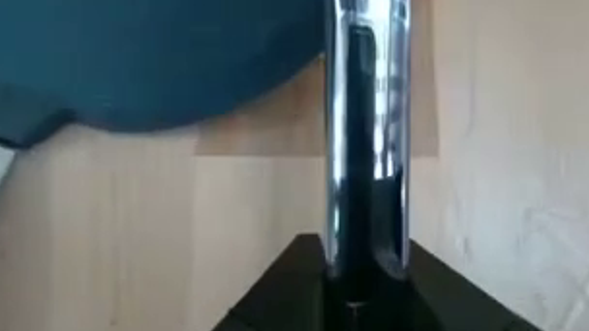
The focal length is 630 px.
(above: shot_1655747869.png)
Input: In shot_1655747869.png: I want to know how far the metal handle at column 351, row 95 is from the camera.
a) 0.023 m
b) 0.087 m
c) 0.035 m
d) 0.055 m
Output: b
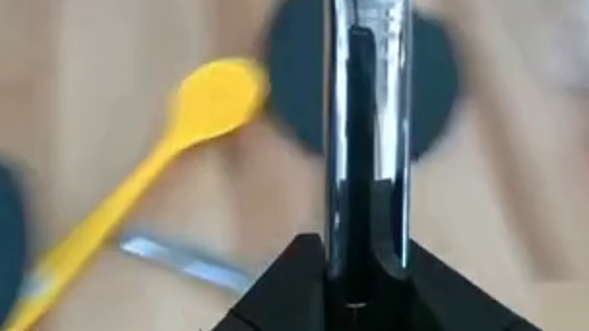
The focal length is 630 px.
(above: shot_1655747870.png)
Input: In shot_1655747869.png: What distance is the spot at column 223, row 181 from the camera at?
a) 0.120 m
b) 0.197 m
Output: a
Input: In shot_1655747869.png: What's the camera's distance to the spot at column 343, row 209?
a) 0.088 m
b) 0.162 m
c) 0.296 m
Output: a
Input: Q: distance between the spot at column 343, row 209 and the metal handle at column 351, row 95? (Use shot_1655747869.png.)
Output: 0.016 m
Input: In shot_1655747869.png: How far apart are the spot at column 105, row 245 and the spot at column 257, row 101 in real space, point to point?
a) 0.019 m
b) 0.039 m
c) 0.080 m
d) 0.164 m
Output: b
